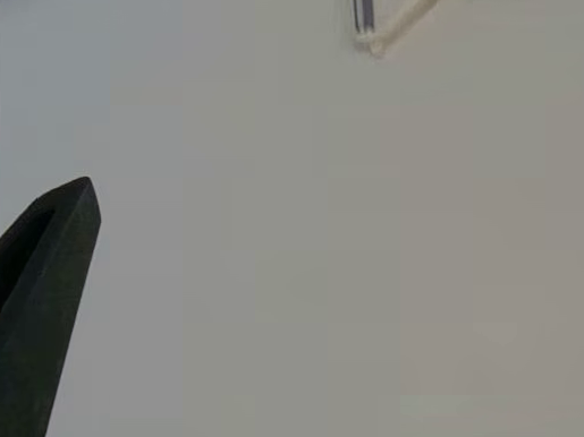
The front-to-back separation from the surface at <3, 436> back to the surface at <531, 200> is 0.237 meters.
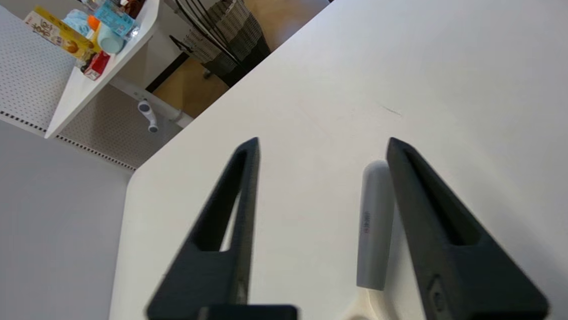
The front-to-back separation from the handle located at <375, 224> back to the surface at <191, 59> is 2.859 meters.
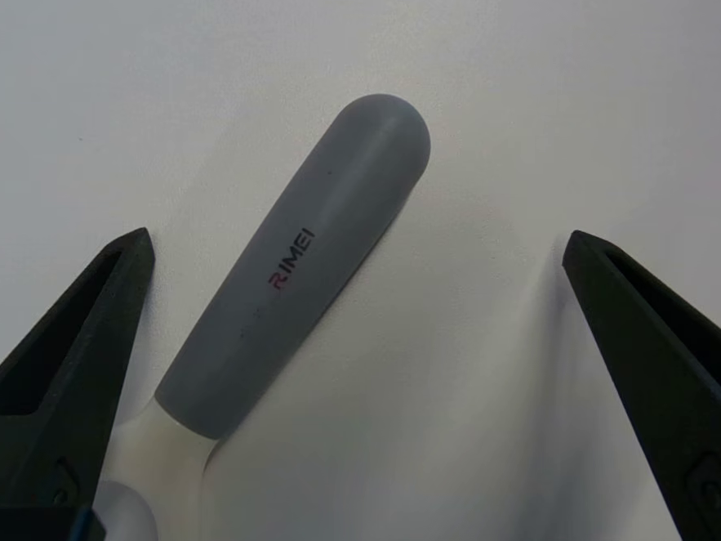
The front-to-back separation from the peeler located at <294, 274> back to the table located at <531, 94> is 0.038 meters.
